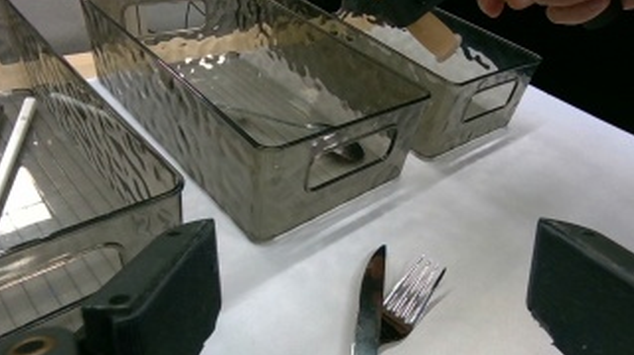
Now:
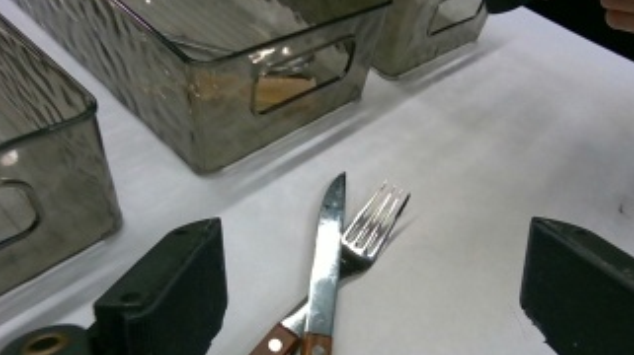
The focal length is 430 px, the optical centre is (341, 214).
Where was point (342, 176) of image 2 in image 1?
[382, 248]
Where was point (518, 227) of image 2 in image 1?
hidden
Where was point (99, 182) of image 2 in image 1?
hidden
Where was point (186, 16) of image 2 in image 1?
[247, 102]
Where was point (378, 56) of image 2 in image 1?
[416, 140]
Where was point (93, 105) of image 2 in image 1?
[181, 183]
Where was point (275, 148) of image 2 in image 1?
[321, 221]
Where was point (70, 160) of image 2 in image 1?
[157, 227]
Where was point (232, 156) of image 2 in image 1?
[283, 227]
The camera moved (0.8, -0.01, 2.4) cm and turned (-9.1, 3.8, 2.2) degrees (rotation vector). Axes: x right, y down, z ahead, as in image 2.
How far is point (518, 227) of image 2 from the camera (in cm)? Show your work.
In image 1: hidden, so can't triangulate
Depth ≈ 27.7 cm
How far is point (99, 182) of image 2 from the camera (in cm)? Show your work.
In image 1: hidden, so can't triangulate
Depth ≈ 18.6 cm
